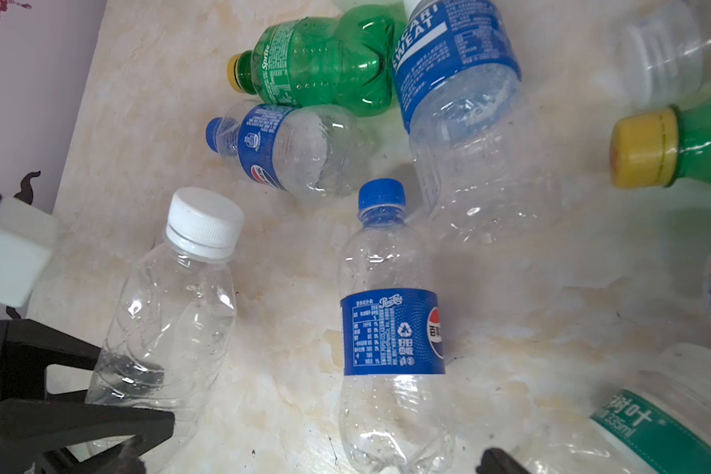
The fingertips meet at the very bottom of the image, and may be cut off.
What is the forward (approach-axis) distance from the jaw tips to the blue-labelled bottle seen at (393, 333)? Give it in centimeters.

8.3

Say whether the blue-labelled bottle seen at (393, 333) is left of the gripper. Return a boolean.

false

